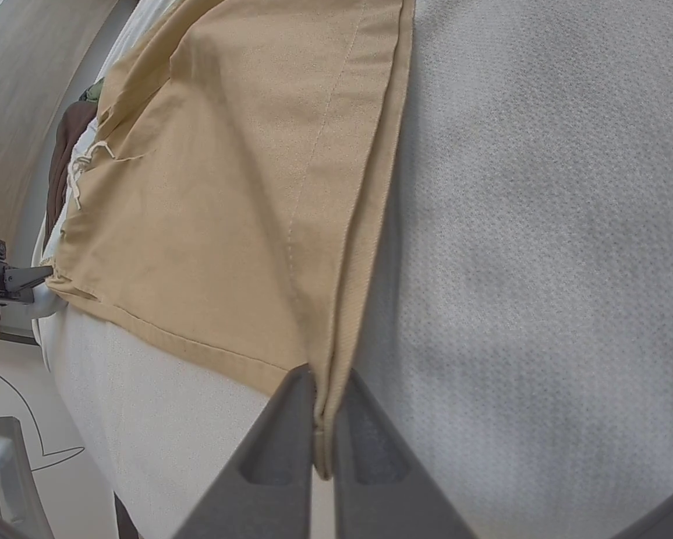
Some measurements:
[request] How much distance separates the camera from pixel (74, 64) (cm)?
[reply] 65.3 cm
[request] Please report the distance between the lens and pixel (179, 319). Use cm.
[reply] 15.3 cm
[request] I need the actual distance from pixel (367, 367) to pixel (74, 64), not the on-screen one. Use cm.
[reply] 127.1 cm
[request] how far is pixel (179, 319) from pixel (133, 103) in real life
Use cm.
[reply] 23.3 cm
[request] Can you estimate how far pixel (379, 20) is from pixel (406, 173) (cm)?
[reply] 7.3 cm
